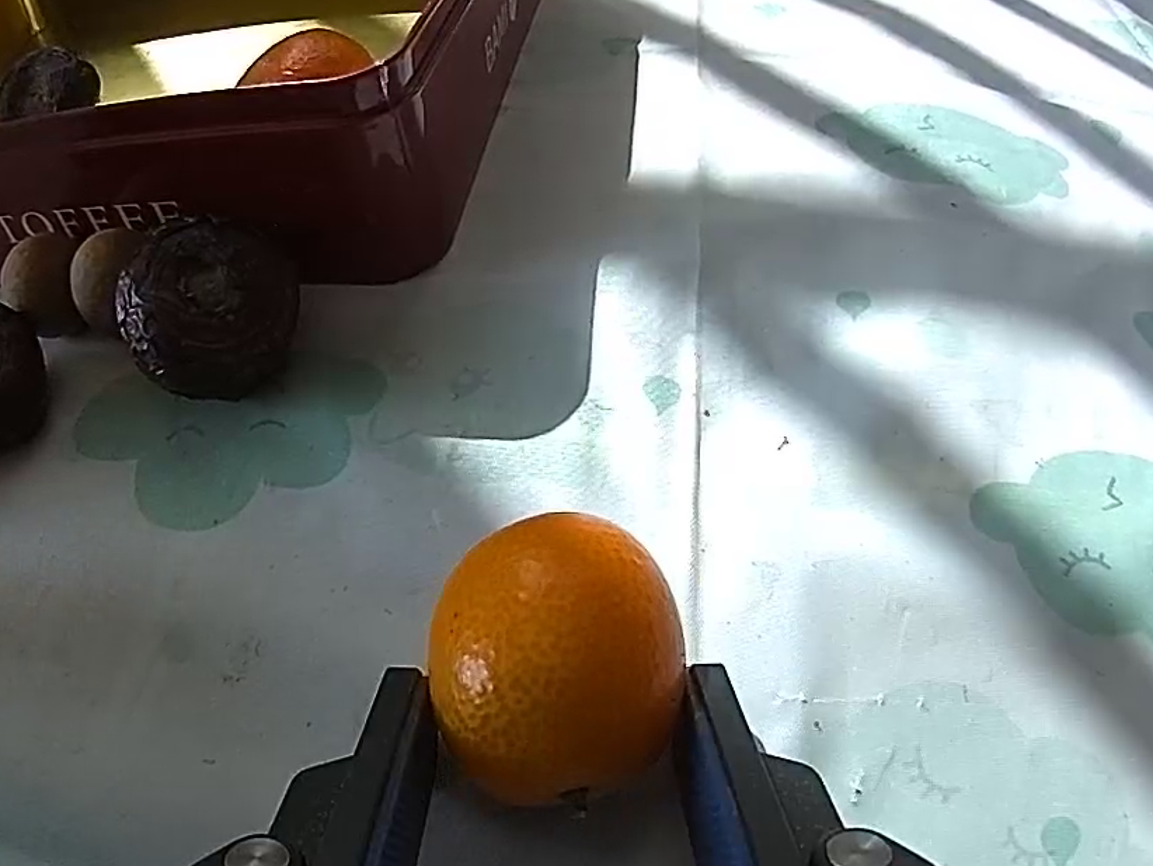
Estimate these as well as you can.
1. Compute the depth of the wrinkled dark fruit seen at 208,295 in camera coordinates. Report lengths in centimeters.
15.6 cm
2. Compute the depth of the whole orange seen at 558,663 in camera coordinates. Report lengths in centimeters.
10.1 cm
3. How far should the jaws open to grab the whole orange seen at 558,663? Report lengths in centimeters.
3.3 cm
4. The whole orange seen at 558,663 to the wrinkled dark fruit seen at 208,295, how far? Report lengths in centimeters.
10.4 cm
